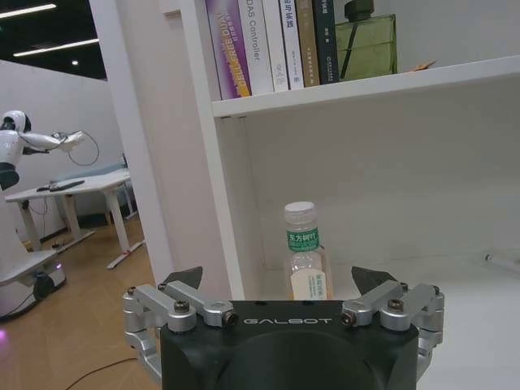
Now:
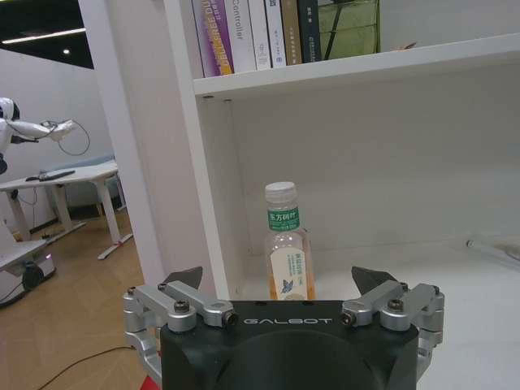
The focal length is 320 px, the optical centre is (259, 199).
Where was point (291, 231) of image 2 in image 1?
[311, 251]
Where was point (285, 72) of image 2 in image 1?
[303, 94]
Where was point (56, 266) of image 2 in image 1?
[66, 276]
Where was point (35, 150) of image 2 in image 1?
[45, 161]
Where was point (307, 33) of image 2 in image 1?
[325, 53]
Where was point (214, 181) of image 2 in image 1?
[232, 201]
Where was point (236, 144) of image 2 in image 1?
[250, 159]
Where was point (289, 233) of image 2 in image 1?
[309, 253]
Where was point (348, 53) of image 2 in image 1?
[364, 70]
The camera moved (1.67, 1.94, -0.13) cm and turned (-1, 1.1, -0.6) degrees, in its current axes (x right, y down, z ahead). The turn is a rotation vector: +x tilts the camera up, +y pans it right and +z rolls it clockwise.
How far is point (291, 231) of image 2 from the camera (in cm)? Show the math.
Same point in image 1: (311, 251)
Lens distortion: small
With the camera's turn undone = (311, 251) rotated by (1, -1.1, 0.6) degrees = (304, 246)
Shift in y = 246 - 231 = 15 px
Pixels from centre = 246 - 199 = 47 px
Depth = (focal length · move down - pixels from centre · move ahead) / shift = (320 · 1.94 - 47 · (-0.13)) / 15 = (620.8 - (-6.11)) / 15 = 626.91 / 15 = 41.8 cm
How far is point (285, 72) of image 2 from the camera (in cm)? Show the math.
Same point in image 1: (303, 94)
Lens distortion: small
With the camera's turn undone = (303, 94) rotated by (1, -1.1, 0.6) degrees = (298, 88)
Shift in y = 88 - 72 = 16 px
Pixels from centre = 88 - 199 = -111 px
Depth = (focal length · move down - pixels from centre · move ahead) / shift = (320 · 1.94 - (-111) · (-0.13)) / 16 = (620.8 - 14.43) / 16 = 606.37 / 16 = 37.9 cm
